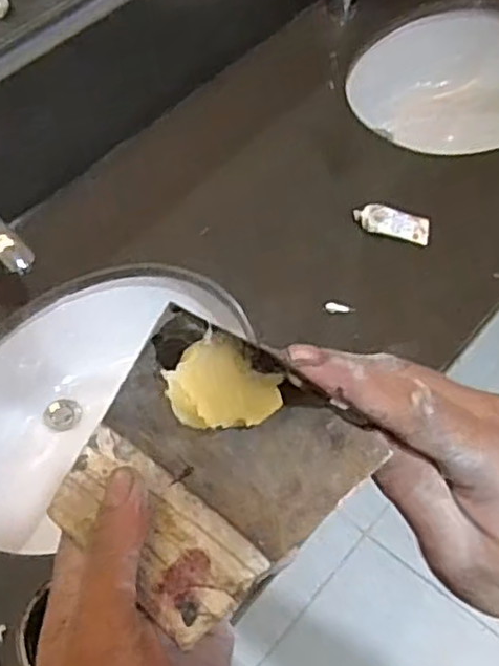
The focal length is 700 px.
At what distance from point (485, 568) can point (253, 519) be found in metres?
0.09

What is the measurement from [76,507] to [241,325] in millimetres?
645

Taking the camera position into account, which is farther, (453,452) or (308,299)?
(308,299)

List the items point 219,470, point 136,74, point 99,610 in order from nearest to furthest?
point 99,610, point 219,470, point 136,74

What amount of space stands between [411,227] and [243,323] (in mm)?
273

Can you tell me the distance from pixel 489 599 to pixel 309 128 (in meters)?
0.92

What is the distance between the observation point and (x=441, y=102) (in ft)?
4.49

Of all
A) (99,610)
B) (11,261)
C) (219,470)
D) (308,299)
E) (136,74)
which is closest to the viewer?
(99,610)

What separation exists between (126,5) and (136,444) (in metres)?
0.85

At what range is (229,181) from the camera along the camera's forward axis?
1056 millimetres

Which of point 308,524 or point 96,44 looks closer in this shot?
point 308,524

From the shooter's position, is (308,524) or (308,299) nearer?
(308,524)

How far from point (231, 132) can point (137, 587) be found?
94.9 centimetres

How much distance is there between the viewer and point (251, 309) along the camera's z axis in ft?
3.00

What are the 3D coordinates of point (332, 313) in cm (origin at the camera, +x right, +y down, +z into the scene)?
(10.4, -2.2, 91.0)

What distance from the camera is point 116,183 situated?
105.5 centimetres

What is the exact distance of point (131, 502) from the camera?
0.818 ft

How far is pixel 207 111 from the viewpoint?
112.9 cm

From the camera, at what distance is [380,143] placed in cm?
108.9

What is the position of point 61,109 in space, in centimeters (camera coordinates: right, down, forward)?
(-26.0, -30.1, 97.4)

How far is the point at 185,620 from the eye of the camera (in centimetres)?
23.9

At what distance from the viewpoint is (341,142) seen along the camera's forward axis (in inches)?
42.66

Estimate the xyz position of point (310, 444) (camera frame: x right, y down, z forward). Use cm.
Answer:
(2.2, 4.1, 25.4)
